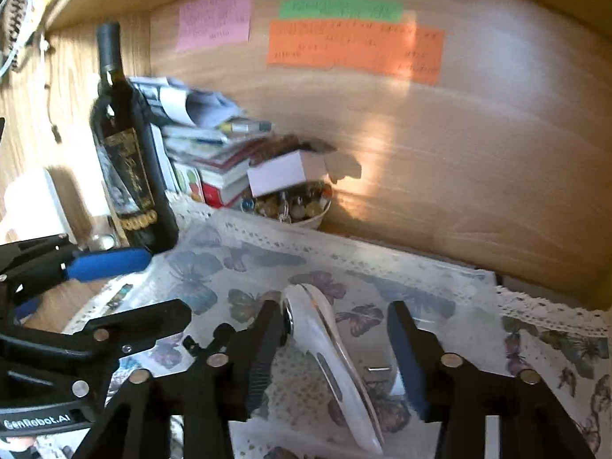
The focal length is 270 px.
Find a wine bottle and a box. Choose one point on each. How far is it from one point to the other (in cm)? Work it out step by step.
Wine bottle: pixel (119, 125), depth ~ 19.0 cm
Box: pixel (296, 167), depth ~ 27.6 cm
Difference across the image ~ 17.7 cm
Depth difference = 27.6 - 19.0 = 8.6 cm
Straight-line distance = sqrt(difference across the image**2 + depth difference**2) = sqrt(17.7**2 + 8.6**2) = 19.7 cm
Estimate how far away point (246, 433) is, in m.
0.152
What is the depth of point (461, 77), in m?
0.219
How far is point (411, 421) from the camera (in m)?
0.168
